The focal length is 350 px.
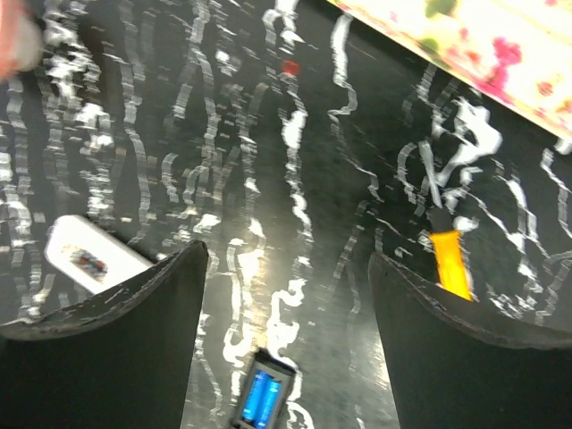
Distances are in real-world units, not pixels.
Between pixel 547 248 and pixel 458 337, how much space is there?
0.20 m

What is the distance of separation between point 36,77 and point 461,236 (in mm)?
396

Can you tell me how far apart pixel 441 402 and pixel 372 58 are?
0.745 ft

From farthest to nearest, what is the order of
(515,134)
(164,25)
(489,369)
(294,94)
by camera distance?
1. (164,25)
2. (294,94)
3. (515,134)
4. (489,369)

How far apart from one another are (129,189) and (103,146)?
48 mm

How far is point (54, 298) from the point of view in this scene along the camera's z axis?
337 mm

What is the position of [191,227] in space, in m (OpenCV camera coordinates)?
(-0.081, 0.008, 0.292)

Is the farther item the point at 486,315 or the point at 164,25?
the point at 164,25

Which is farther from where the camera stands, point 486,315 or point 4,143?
point 4,143

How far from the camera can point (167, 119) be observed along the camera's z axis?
0.958ft

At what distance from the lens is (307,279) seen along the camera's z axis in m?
0.27

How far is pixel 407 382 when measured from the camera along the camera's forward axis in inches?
4.03

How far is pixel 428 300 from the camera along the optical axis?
0.308 ft

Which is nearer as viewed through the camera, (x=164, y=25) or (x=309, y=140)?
(x=309, y=140)

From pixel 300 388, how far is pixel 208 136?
0.700 feet

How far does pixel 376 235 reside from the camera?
25.1 centimetres

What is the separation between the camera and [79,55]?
12.30 inches

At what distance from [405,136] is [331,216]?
0.251ft

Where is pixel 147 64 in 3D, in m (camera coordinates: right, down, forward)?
(-0.121, -0.130, 0.294)

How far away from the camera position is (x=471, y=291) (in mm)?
236

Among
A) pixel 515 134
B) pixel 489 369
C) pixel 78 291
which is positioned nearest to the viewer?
pixel 489 369

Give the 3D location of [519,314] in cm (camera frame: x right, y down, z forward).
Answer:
(15.2, 6.3, 22.9)

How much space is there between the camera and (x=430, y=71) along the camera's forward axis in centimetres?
23.5
